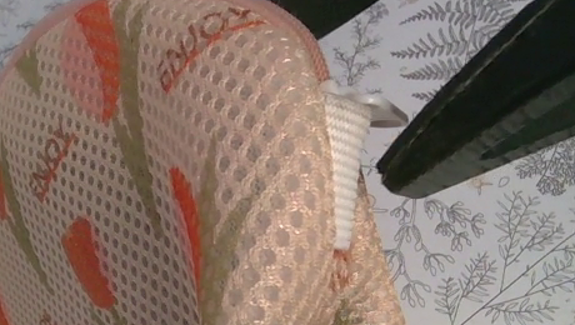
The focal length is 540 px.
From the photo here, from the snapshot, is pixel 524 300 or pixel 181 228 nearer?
pixel 181 228

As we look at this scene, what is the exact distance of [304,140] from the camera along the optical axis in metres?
0.08

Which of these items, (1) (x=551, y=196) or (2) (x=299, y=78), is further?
(1) (x=551, y=196)

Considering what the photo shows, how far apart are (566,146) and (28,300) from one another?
33.8cm

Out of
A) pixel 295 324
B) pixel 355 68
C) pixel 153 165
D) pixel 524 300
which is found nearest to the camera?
pixel 295 324

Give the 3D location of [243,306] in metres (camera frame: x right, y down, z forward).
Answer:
(-0.006, 0.020, 0.074)

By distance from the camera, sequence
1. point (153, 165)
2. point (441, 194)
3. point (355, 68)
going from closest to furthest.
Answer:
point (153, 165)
point (441, 194)
point (355, 68)

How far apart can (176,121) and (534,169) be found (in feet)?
1.05

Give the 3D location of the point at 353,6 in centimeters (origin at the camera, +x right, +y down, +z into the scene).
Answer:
(1.4, -3.3, 12.0)

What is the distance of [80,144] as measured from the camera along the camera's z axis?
11.5 cm

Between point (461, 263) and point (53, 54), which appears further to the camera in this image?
point (461, 263)

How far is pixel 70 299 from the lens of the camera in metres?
0.13

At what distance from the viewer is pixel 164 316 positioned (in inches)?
4.09

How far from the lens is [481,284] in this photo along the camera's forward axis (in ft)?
1.05

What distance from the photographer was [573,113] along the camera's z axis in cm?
9.2

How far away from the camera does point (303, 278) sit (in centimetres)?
7.7

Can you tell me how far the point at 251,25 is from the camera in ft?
0.29

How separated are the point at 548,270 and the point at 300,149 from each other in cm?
29.5

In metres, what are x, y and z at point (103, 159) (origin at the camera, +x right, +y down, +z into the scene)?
(-0.038, -0.001, 0.110)

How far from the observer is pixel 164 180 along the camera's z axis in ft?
0.31

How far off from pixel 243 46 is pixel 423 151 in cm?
3.6

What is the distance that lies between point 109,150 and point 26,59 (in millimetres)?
39

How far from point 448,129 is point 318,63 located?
0.078 feet
